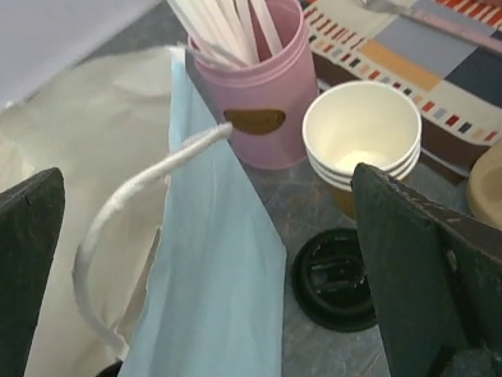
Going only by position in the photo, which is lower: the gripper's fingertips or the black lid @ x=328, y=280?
The black lid @ x=328, y=280.
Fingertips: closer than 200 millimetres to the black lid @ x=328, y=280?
No.
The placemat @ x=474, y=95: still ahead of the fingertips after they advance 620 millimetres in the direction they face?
No.
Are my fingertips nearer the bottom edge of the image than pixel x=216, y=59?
Yes.
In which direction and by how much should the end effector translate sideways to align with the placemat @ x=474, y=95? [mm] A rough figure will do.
268 right
